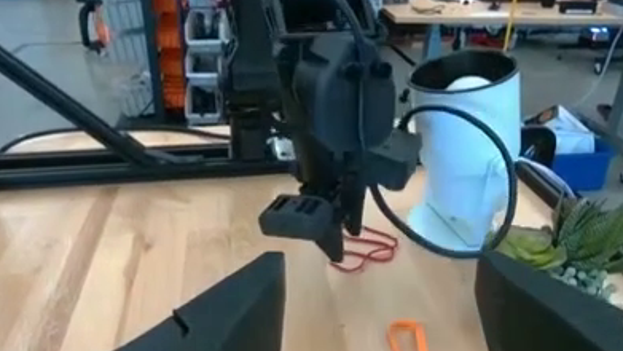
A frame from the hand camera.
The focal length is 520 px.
Which has more distance from the camera: pixel (528, 75) or pixel (324, 3)? Reply in plain English. -> Of pixel (324, 3) and pixel (528, 75), the one sitting further away is pixel (528, 75).
Give me the range from the camera to pixel (375, 264). Reply in plain English. -> The distance between the camera and pixel (375, 264) comes out to 52.6 centimetres.
Where along the depth axis is pixel (271, 21), counting from the camera? Reply in plain English. -> Pixel (271, 21) sits 39.0 centimetres from the camera.
Seen from the camera, which is farther off, pixel (394, 251) or pixel (142, 347)? Reply in plain English. -> Comparing pixel (394, 251) with pixel (142, 347), the object at greater depth is pixel (394, 251).
Tell me the distance between the camera and pixel (423, 136). Reply in plain English. -> The camera depth at pixel (423, 136) is 50.9 centimetres.
